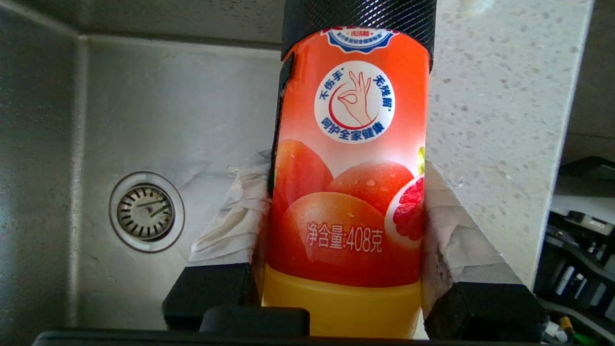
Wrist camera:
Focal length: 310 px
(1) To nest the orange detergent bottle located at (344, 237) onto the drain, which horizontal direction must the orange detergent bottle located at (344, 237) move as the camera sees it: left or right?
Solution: Left.
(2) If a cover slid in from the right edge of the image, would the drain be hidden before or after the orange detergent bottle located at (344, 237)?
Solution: After.
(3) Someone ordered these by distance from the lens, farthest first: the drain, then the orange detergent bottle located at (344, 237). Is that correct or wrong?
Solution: Correct.
